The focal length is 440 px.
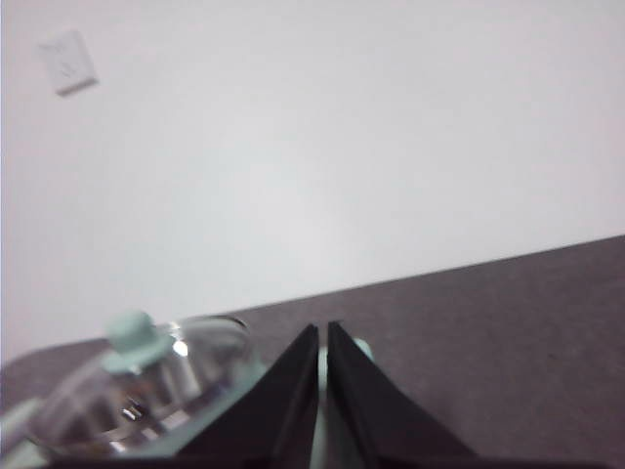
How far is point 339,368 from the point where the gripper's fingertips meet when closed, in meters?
0.028

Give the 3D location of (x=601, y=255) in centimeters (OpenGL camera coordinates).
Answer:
(40.7, -3.2, -64.1)

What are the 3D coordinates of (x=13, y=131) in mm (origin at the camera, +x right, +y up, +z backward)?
(-600, 199, -863)

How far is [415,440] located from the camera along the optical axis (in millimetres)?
69

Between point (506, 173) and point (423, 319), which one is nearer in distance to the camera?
point (423, 319)

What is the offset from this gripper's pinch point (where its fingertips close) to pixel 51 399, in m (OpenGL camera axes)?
(-0.200, -0.093, -0.203)

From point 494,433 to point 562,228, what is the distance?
43.8 cm

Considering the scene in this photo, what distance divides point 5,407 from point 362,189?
69.4cm

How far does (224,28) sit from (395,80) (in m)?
0.301

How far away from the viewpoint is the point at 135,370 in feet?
1.015

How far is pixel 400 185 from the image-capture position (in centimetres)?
74.1

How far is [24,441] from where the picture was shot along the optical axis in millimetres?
361

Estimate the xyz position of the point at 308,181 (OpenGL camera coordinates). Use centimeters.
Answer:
(-2.1, 9.2, -77.7)

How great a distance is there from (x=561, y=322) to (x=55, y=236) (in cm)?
91.9

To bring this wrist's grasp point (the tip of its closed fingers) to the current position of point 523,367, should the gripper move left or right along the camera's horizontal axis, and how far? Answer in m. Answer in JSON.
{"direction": "right", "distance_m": 0.203}

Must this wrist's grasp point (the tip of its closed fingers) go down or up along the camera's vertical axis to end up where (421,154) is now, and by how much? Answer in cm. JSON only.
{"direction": "up", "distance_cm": 15.8}

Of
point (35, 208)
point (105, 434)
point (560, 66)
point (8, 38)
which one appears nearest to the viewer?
point (105, 434)

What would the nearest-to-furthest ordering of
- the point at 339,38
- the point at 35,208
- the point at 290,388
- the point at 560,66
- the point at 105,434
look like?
the point at 290,388, the point at 105,434, the point at 560,66, the point at 339,38, the point at 35,208

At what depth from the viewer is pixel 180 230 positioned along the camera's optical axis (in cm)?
85.4

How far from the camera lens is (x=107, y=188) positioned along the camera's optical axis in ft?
2.821

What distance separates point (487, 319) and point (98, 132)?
0.747m

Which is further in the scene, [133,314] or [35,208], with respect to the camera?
[35,208]

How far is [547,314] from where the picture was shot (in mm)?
529

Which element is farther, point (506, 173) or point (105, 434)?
point (506, 173)

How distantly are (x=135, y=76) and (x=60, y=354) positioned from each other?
584mm

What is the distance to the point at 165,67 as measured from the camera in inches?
30.58

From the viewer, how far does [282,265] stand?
0.830 m
